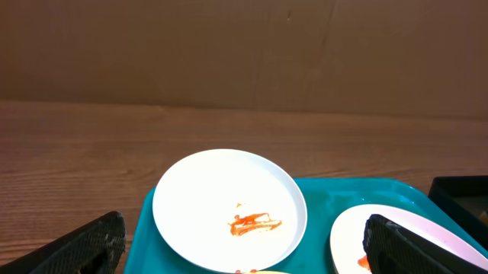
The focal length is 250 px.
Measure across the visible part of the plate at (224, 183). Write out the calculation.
Real size ≈ 18.0 cm
Edges: (153, 211), (306, 211)
Size in pixels = 306 - 153 = 153 px
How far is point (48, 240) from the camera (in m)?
0.259
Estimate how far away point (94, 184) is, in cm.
33.9
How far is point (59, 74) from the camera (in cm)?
52.7
